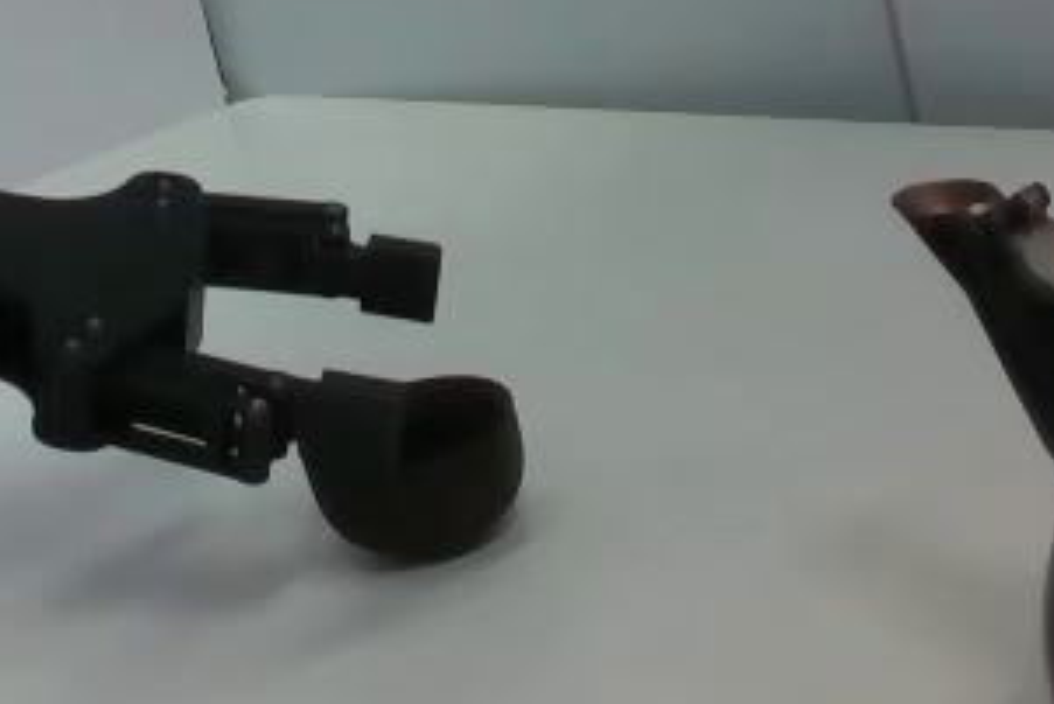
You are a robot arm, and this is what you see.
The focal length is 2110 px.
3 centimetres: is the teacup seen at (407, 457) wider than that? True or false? True.
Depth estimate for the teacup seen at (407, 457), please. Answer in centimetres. ~46.2 centimetres.
